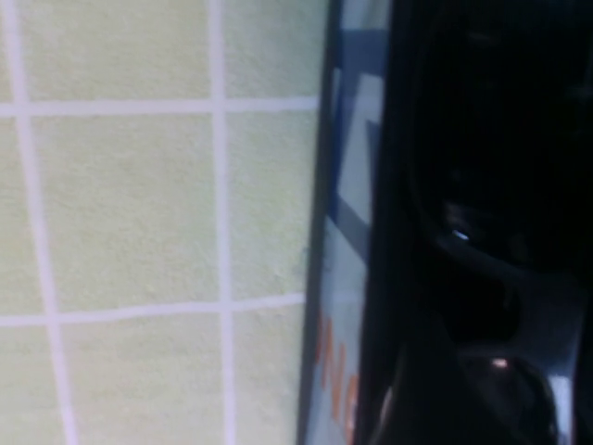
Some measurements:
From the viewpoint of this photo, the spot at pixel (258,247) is 0.131 metres away.
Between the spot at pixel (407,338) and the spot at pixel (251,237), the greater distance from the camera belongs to the spot at pixel (251,237).
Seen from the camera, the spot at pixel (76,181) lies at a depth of 0.120 metres.
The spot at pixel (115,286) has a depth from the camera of 0.129 metres.
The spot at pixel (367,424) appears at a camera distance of 0.112 metres.
